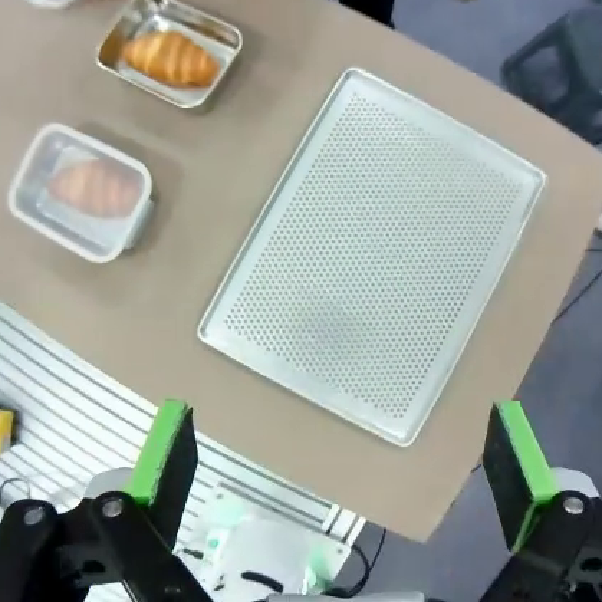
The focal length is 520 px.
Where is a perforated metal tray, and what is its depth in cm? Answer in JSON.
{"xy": [355, 292], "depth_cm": 65.0}
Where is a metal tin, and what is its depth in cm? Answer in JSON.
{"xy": [151, 12], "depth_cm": 64.6}
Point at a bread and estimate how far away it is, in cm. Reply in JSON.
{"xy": [102, 188], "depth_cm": 62.3}
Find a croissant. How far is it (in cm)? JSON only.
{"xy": [167, 56], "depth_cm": 61.3}
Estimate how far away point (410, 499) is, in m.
0.64
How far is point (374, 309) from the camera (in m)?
0.65
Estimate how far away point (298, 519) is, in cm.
76.5
